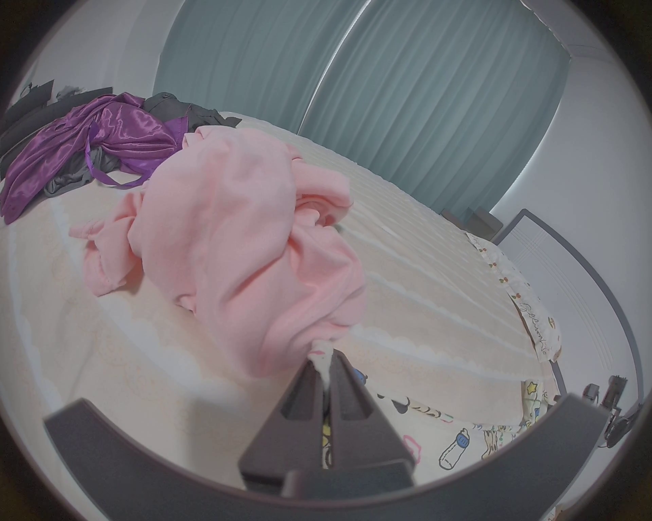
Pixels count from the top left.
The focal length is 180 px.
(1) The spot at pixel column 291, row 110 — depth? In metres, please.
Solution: 0.958 m
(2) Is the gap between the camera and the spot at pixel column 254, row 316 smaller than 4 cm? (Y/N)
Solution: N
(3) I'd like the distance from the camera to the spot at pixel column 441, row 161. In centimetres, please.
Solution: 102.6 cm
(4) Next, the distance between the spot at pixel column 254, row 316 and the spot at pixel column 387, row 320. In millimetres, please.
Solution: 130 mm
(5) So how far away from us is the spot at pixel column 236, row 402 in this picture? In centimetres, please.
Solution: 6.8 cm
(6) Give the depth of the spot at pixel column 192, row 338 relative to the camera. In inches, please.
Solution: 3.1 in
